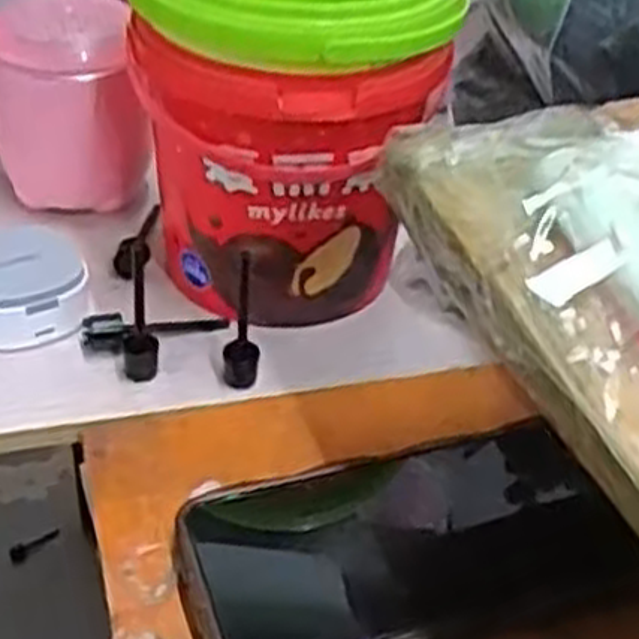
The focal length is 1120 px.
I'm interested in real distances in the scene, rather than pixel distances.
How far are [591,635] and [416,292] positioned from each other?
0.198 metres

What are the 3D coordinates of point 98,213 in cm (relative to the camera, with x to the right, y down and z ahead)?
(-11.1, -5.3, 55.6)

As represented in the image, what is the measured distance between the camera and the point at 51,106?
1.709 feet

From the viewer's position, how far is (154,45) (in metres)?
0.430

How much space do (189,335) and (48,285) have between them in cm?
6.4

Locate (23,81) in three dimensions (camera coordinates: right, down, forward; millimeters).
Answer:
(-136, -109, 506)

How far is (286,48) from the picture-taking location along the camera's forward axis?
15.61 inches

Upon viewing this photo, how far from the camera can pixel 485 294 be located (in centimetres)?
30.8

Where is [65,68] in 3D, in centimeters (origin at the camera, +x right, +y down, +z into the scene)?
(-11.4, -11.2, 49.3)

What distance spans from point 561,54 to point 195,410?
7.86 inches

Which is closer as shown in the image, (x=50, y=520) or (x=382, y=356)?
(x=382, y=356)

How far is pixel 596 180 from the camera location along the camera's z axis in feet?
1.020

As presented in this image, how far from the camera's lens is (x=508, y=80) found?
1.751ft

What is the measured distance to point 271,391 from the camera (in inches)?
18.20

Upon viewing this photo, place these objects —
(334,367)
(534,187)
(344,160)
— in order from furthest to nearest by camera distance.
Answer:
1. (334,367)
2. (344,160)
3. (534,187)

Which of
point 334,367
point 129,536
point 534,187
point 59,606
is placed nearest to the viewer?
point 534,187

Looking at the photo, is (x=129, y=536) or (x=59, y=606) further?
(x=59, y=606)

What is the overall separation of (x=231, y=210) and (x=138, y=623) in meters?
0.171

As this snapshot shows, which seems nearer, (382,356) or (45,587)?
(382,356)

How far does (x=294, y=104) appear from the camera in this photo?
41.2 centimetres

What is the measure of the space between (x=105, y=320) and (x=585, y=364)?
0.818ft

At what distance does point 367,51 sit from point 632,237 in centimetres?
14.9

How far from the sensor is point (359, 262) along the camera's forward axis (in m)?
0.485
